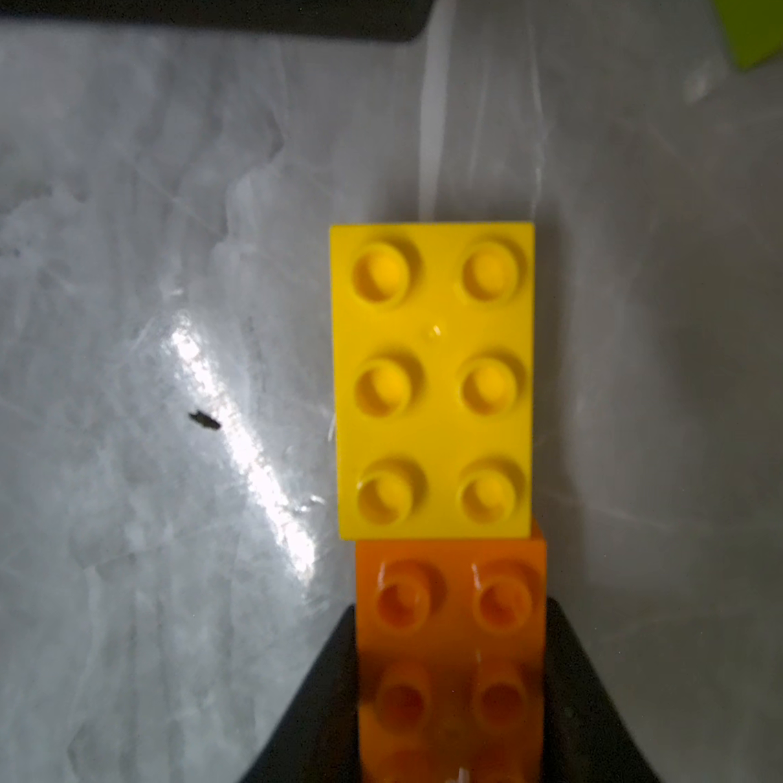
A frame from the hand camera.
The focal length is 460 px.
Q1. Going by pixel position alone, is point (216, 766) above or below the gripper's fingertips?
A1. Below.

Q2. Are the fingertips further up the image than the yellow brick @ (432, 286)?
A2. No.

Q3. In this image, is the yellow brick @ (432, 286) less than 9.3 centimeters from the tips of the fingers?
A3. Yes.

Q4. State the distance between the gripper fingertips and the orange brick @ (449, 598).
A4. 25 millimeters.

